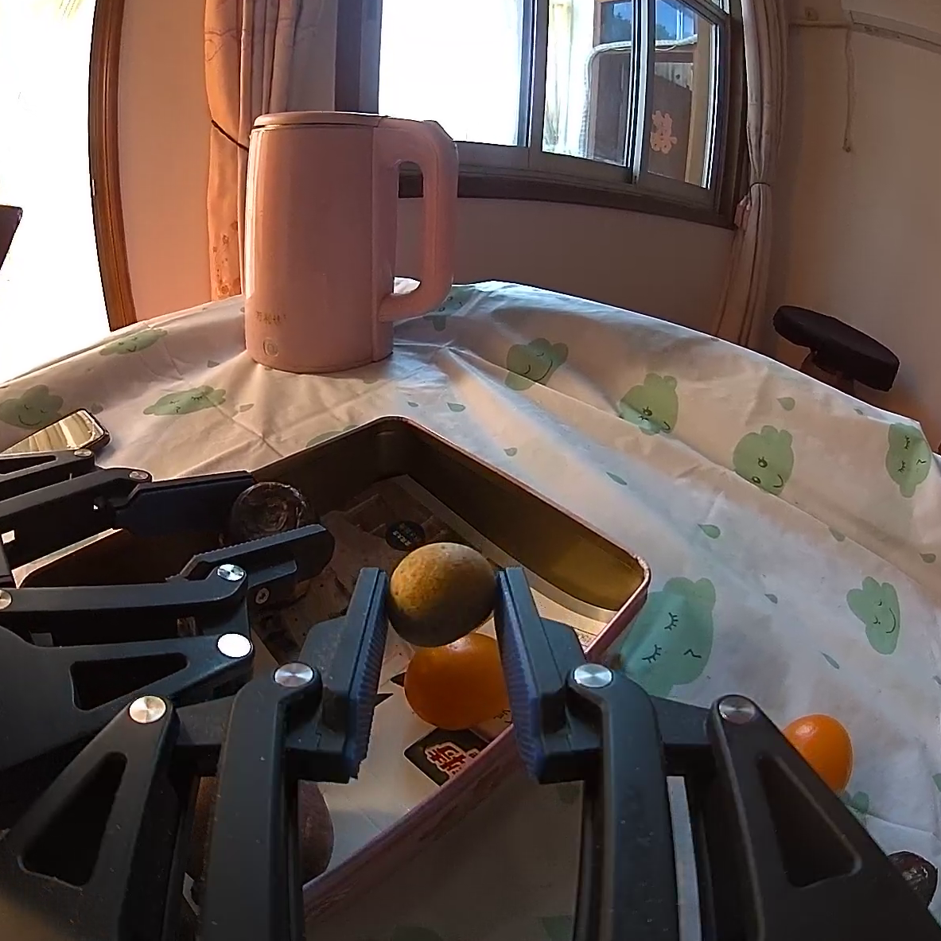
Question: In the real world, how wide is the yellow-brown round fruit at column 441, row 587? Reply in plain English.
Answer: roughly 24 millimetres

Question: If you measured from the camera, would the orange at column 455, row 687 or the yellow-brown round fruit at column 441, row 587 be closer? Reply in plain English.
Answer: The yellow-brown round fruit is in front.

